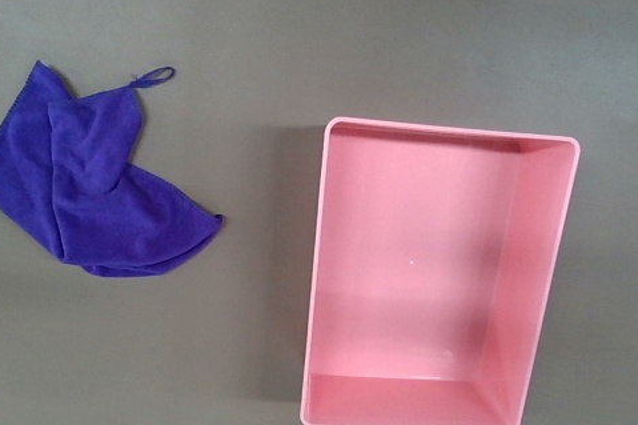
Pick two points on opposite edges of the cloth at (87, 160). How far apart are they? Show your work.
Physical size: about 21.9 cm
Edges: (61, 80), (125, 277)
Apparent size = sqrt((125 - 61)^2 + (277 - 80)^2) = 207 px
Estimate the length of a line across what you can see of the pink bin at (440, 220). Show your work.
Physical size: about 24.9 cm
Edges: (314, 271), (547, 292)
Apparent size = sqrt((547 - 314)^2 + (292 - 271)^2) = 234 px
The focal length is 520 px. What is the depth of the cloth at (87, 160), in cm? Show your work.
Distance = focal length * physical size / apparent size = 520 * 21.9 / 207 = 55.0 cm
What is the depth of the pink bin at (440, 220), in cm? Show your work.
Distance = focal length * physical size / apparent size = 520 * 24.9 / 234 = 55.3 cm
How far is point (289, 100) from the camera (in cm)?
54.7
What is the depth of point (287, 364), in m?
0.633
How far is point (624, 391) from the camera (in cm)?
66.6
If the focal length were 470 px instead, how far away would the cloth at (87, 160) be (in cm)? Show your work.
Distance = focal length * physical size / apparent size = 470 * 21.9 / 207 = 49.7 cm
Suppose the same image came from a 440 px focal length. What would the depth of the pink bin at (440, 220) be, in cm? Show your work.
Distance = focal length * physical size / apparent size = 440 * 24.9 / 234 = 46.8 cm
